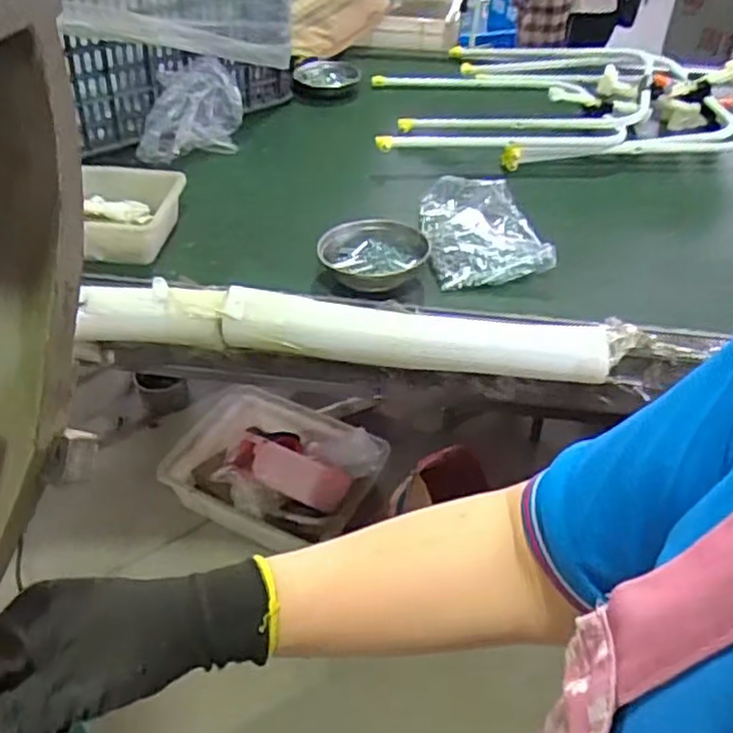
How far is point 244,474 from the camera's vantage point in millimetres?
1652

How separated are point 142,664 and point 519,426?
5.469 feet

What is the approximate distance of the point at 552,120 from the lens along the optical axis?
1385 mm

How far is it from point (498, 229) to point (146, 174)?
1.820 ft

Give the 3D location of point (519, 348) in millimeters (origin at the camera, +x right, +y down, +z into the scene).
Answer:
(195, -23, 889)

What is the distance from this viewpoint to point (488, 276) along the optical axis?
1.004 meters

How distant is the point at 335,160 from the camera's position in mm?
1619

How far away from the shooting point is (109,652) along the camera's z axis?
324 millimetres

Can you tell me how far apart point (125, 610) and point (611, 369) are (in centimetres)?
69.6

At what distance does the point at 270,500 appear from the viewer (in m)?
1.649

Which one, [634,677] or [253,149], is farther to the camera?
[253,149]

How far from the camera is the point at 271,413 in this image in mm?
1983

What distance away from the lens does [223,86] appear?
1369mm

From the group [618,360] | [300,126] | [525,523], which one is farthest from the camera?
[300,126]

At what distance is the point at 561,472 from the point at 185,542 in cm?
151.0

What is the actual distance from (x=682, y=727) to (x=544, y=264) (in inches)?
34.77

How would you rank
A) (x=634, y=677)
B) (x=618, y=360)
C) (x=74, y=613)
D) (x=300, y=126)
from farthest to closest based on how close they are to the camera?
(x=300, y=126) → (x=618, y=360) → (x=74, y=613) → (x=634, y=677)

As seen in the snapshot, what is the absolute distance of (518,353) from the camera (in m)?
0.888

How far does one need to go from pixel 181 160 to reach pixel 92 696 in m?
1.068

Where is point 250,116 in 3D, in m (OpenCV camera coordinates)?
(-0.253, -0.543, 1.502)

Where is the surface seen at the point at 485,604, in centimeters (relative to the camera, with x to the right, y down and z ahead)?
(6.3, 12.4, 37.2)

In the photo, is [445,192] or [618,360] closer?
[618,360]

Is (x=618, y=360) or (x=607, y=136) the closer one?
(x=618, y=360)
